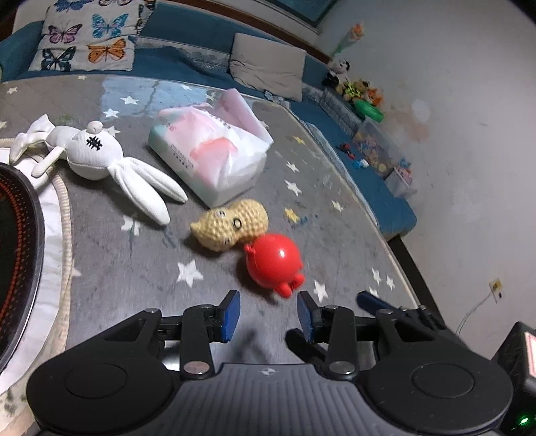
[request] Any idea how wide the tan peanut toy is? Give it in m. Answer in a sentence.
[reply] I'd estimate 0.034 metres.
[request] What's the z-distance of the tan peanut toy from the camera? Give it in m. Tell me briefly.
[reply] About 0.207 metres from the camera.
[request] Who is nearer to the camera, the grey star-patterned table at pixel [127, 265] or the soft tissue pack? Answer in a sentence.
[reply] The grey star-patterned table is nearer.
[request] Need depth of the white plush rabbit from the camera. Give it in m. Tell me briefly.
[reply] Depth: 0.173 metres.
